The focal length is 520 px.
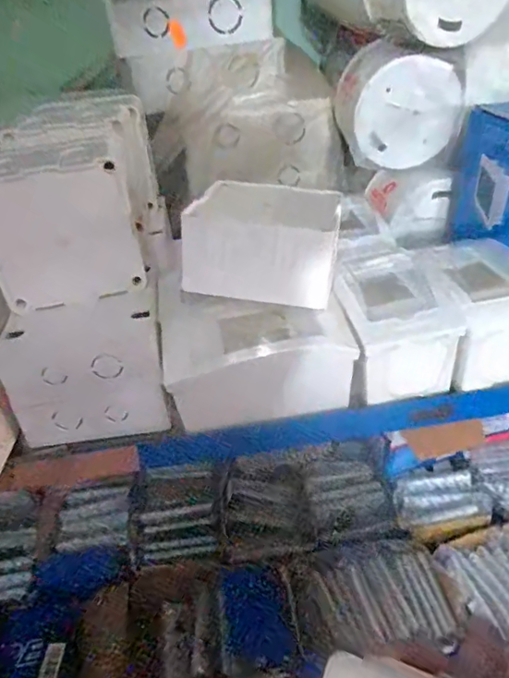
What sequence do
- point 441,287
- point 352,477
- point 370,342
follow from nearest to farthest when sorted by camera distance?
point 370,342 < point 441,287 < point 352,477

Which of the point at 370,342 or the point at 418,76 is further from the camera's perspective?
the point at 418,76

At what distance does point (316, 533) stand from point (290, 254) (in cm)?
61.0

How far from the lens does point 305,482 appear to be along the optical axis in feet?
2.92

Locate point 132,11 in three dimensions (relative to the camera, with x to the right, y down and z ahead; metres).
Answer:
(-0.113, -0.303, 0.492)

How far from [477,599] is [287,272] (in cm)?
63.3

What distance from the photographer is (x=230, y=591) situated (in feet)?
2.49

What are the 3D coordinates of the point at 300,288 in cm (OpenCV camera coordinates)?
(2.9, -3.2, 33.3)

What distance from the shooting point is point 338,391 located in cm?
37.7

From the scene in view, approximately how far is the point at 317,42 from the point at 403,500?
26.57 inches

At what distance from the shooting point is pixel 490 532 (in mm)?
802

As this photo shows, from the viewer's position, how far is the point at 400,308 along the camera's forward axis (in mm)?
368

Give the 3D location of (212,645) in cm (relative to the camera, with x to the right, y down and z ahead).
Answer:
(-5.9, 42.6, 72.0)

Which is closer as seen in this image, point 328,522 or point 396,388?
point 396,388

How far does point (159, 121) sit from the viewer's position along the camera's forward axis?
54.0cm

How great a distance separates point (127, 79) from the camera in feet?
1.78

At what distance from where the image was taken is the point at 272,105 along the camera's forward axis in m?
0.53

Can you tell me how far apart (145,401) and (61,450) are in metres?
0.07

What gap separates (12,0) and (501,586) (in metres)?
1.00

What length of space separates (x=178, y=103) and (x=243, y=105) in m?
0.07

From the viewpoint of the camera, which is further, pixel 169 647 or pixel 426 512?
pixel 426 512

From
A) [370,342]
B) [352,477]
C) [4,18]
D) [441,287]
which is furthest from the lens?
[352,477]

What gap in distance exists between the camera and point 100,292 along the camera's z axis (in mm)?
386
